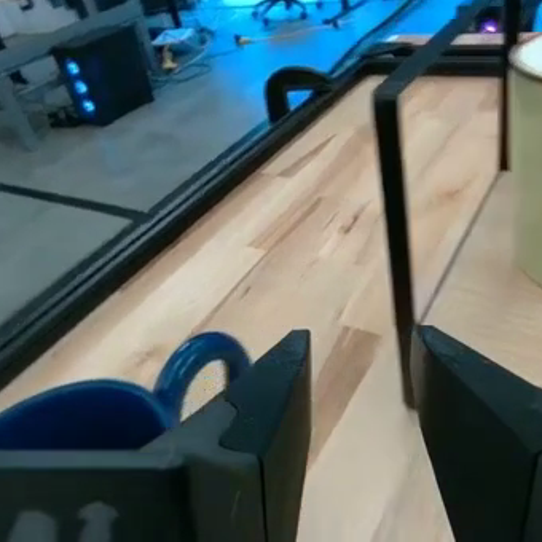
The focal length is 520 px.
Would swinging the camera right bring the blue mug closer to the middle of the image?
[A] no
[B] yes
A
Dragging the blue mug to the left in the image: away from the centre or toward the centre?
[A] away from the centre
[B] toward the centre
A
